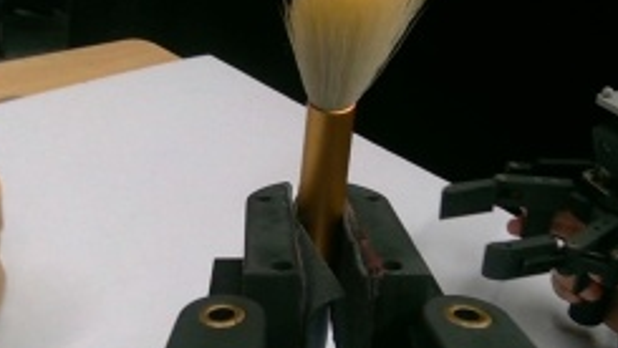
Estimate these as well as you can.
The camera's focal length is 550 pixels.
depth to the makeup brush at (326, 155): 10 cm
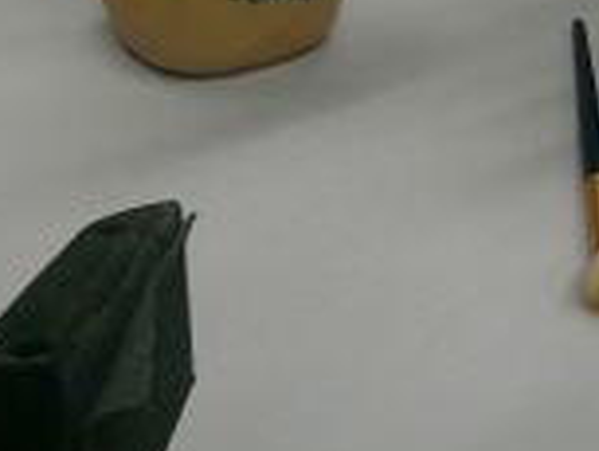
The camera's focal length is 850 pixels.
depth to the brush at (597, 166): 26 cm
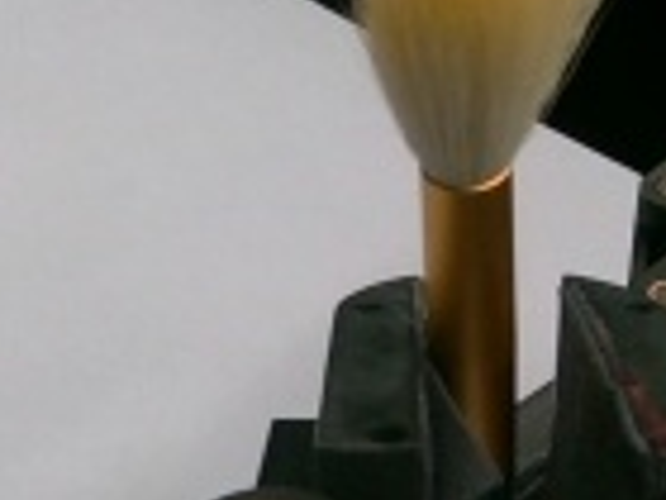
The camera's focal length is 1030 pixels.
depth to the spot at (168, 169): 38 cm
